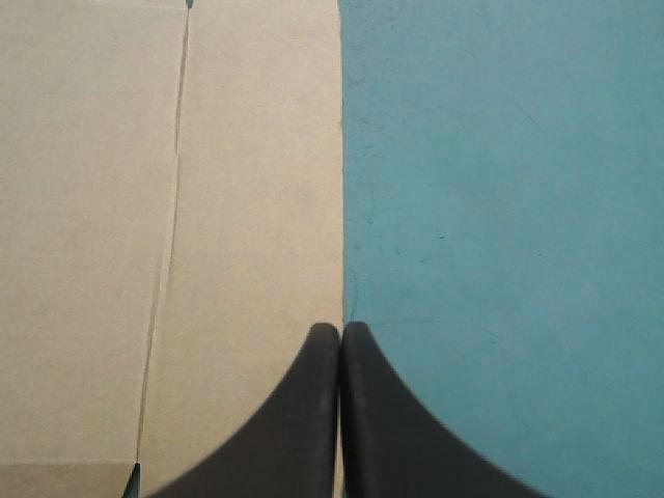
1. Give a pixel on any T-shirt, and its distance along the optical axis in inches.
not in this picture
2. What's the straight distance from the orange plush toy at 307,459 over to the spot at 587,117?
no orange plush toy in this image
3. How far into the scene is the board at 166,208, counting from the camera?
11.4 in
